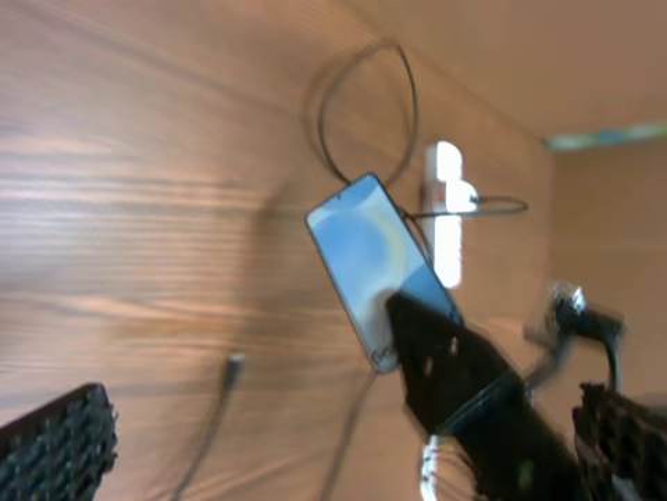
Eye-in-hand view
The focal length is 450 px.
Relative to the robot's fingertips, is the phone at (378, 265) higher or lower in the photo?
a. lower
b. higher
b.
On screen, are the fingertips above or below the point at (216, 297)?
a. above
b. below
b.
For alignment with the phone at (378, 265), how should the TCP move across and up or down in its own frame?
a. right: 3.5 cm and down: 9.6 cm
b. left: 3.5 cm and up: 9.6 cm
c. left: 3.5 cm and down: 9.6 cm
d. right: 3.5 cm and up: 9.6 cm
a.
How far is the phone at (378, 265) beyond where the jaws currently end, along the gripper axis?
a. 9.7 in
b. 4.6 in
a.
